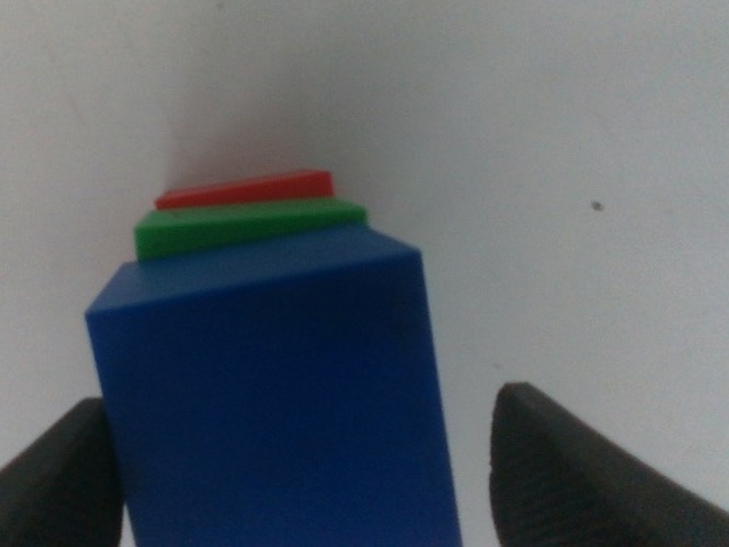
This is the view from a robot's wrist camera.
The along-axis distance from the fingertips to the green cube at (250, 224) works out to 6.9 centimeters.
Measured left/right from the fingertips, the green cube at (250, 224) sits 1.3 centimeters to the left.
